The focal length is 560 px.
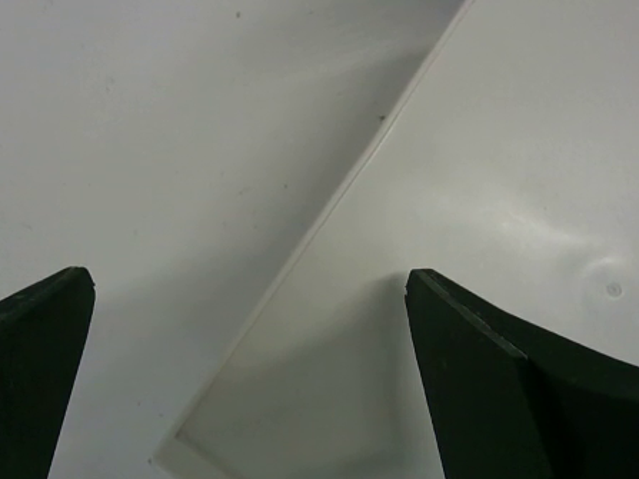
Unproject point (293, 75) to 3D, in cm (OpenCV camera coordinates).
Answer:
(-1.5, -9.7, 32.7)

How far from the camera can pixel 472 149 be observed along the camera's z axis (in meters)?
0.162

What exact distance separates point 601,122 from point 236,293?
0.210 meters

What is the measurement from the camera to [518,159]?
16.2cm

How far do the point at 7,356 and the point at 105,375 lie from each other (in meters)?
0.233

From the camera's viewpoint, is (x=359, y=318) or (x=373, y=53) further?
(x=373, y=53)

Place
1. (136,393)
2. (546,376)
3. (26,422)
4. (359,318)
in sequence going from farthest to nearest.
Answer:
(136,393) > (359,318) > (26,422) > (546,376)

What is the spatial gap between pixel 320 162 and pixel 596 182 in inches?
7.13

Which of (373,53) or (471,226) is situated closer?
(471,226)

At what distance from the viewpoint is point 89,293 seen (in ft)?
0.483

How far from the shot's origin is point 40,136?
12.87 inches

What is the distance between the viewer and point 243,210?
0.321 metres

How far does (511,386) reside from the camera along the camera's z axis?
0.091 m

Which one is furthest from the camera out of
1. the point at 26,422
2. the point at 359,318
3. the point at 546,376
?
the point at 359,318

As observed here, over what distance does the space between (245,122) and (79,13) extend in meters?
0.130

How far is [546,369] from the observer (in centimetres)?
8.4

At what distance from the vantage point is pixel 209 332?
31.6 cm

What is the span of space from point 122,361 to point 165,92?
161 millimetres

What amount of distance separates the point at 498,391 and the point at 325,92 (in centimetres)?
25.7

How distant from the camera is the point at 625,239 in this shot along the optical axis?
0.523ft

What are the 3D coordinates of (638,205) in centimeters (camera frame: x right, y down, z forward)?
(8.7, -1.0, 16.0)

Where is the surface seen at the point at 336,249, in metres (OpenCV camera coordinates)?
(0.005, 0.003, 0.160)

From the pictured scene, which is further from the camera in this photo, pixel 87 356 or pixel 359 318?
pixel 87 356
